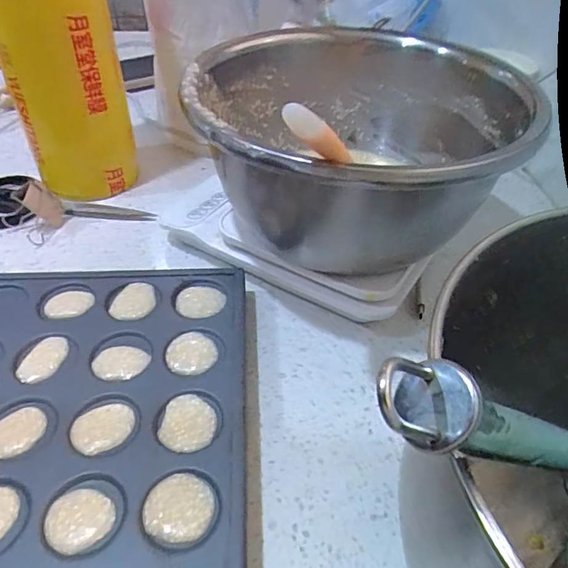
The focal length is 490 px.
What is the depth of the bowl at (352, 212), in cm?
31.4
